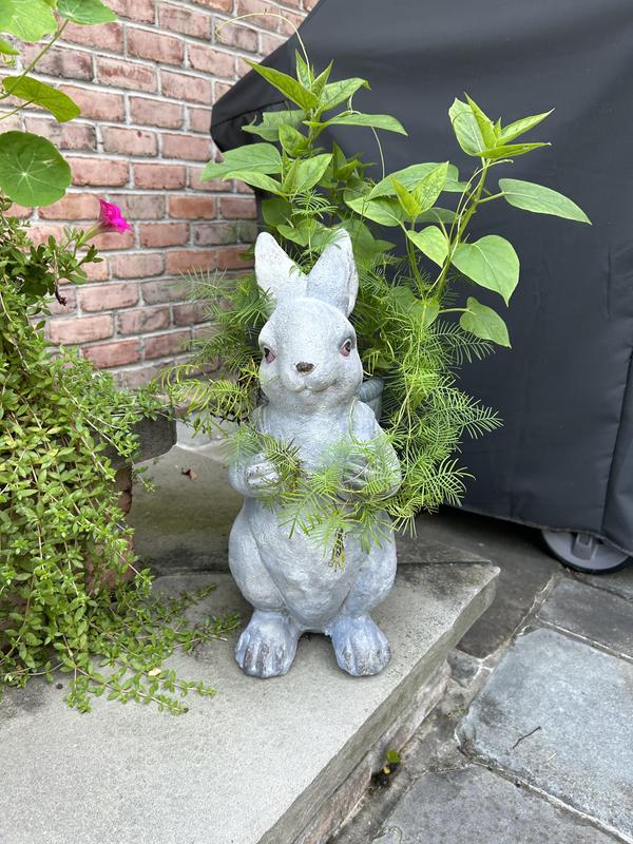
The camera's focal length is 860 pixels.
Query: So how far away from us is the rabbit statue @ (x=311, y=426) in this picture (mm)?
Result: 834 millimeters
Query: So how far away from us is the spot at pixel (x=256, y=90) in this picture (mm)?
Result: 1323 millimeters
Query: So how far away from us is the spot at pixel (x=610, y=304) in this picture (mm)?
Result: 1203 millimeters
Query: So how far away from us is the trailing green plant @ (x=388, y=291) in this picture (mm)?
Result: 946 millimeters
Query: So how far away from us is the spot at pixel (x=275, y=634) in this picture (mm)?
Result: 915 millimeters
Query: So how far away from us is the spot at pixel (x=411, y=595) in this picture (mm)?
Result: 1067 millimeters
